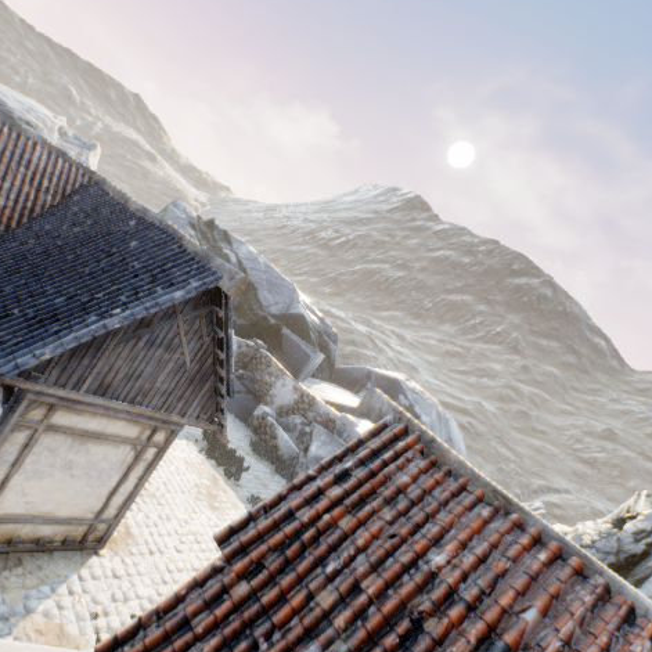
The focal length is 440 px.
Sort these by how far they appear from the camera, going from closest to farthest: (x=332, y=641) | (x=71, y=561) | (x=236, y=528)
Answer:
1. (x=332, y=641)
2. (x=236, y=528)
3. (x=71, y=561)

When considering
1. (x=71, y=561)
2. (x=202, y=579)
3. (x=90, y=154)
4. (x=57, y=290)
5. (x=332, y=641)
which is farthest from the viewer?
(x=90, y=154)

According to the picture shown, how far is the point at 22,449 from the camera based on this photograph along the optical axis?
6548 millimetres

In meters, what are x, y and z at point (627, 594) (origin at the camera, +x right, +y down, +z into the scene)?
(2.48, 2.23, 4.00)

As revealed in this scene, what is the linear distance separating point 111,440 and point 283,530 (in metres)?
4.64

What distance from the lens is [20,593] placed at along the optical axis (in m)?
6.72

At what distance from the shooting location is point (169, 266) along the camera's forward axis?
7356mm

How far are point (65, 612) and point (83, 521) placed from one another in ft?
4.74

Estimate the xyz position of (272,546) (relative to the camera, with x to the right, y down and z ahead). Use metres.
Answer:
(-0.54, 2.09, 4.26)

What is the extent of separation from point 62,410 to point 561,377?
286ft

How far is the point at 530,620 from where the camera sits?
12.6 ft

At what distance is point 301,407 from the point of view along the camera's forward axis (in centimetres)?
2009

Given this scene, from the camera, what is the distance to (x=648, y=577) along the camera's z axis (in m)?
9.27

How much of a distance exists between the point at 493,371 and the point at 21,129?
70.1 metres

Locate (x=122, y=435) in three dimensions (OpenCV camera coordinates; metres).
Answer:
(-3.66, 1.95, 7.68)

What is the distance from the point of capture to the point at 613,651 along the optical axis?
3.72m

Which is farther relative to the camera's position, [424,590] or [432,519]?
[432,519]

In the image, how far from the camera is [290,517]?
4.54 m

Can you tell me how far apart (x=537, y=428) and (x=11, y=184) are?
62.8 meters

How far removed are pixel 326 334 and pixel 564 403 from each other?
58.7m

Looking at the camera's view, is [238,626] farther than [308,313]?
No

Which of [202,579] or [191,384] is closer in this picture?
[202,579]

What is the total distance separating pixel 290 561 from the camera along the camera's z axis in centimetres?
423
